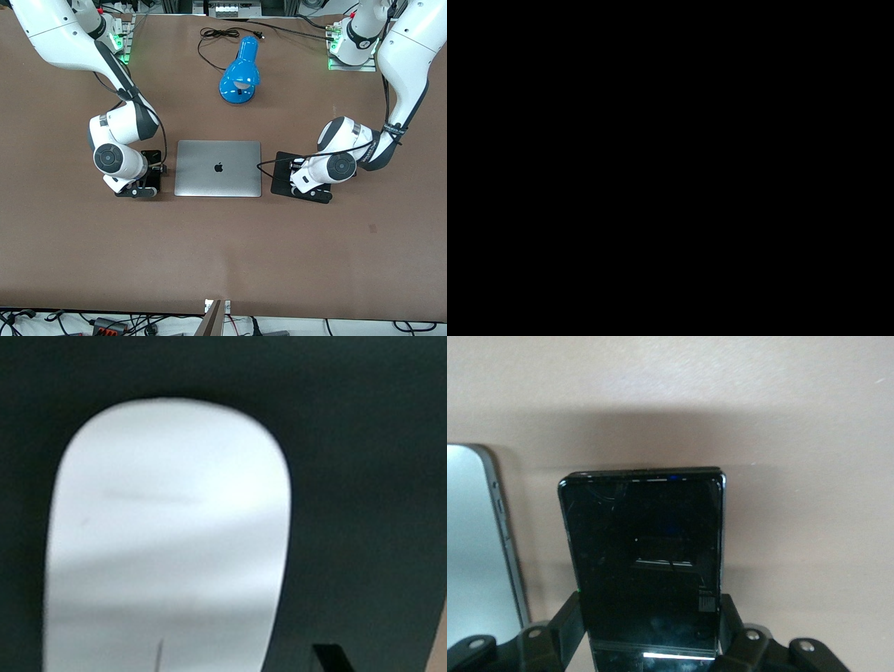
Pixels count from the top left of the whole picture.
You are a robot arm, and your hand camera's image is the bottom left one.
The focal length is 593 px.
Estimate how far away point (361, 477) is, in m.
0.163
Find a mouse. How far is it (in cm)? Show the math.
Location: (167, 575)
Endpoints: (46, 566), (280, 584)
Size in the image = √((280 − 46)² + (584 − 566)²) = 235 px
Real size ≈ 5.9 cm
Distance from the camera = focal length × real size ÷ size in the image = 593 × 5.9 ÷ 235 = 14.9 cm
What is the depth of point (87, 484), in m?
0.139
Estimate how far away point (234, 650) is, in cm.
15.8
